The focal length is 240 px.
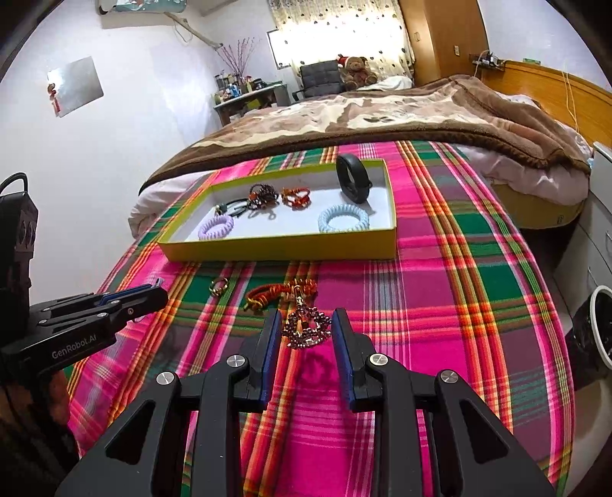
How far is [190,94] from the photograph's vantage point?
1.67m

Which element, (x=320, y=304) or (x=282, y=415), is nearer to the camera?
(x=282, y=415)

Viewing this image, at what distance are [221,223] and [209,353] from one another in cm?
19.1

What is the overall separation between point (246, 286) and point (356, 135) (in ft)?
1.59

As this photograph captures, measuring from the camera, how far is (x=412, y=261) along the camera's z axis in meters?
0.19

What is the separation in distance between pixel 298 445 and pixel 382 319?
0.341 feet

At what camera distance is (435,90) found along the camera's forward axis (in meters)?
1.15

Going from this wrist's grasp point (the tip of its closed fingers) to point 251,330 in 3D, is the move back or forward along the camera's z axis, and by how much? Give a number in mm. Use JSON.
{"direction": "forward", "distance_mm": 50}

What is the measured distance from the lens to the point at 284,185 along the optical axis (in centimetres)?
33.0

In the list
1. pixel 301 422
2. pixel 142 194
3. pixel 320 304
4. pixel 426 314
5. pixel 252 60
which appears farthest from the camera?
pixel 252 60

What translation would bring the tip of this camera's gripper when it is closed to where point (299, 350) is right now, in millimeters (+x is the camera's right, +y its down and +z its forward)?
(-4, 29, 28)

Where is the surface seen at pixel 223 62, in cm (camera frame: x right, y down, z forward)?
(-94.4, -228.9, 193.7)

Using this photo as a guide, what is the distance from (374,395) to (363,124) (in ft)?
2.98

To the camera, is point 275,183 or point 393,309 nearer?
point 393,309

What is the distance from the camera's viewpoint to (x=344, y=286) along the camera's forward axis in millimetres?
189

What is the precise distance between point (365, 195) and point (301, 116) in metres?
1.00

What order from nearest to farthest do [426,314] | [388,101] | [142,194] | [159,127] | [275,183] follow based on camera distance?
1. [426,314]
2. [275,183]
3. [142,194]
4. [388,101]
5. [159,127]

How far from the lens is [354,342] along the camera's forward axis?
90 millimetres

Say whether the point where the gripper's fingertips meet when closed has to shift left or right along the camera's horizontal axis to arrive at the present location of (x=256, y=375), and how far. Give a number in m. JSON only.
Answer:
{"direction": "left", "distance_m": 0.018}

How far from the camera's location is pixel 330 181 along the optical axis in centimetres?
31.1

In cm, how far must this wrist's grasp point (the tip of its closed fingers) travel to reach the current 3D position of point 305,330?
0.6

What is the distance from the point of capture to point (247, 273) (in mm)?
230

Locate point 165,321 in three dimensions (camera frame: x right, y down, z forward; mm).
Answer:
(-143, 66, 206)

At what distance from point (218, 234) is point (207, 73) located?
8.901 feet

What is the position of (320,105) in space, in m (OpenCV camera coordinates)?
(0.100, -0.927, 1.226)

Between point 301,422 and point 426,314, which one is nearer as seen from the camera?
point 301,422

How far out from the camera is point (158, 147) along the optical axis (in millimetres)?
1438
